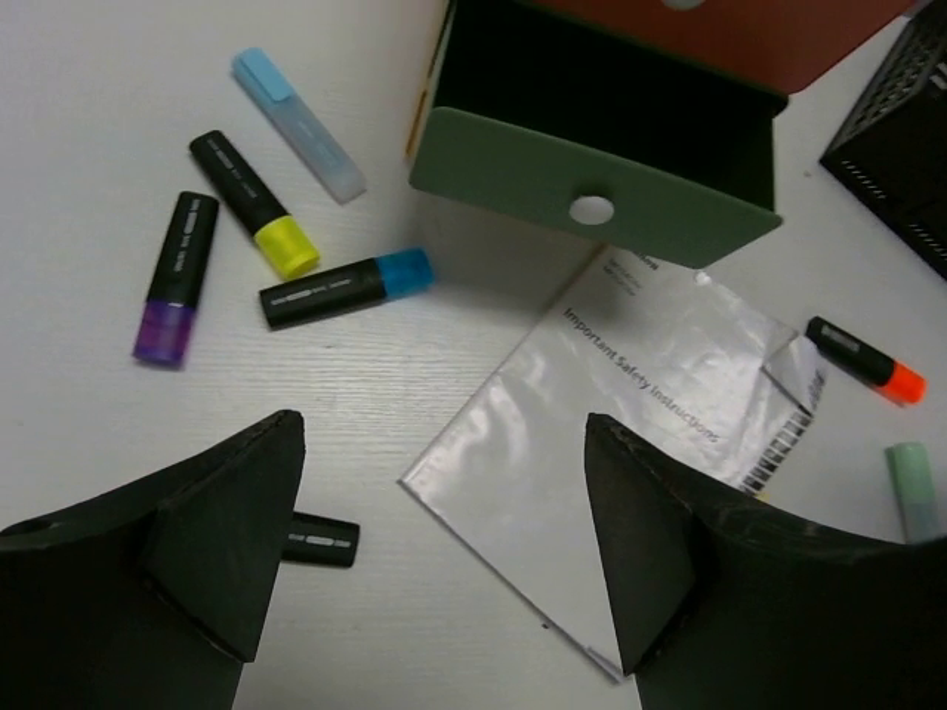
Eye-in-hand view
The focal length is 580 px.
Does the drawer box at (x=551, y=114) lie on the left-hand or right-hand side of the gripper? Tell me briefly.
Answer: For the drawer box at (x=551, y=114), it's right.
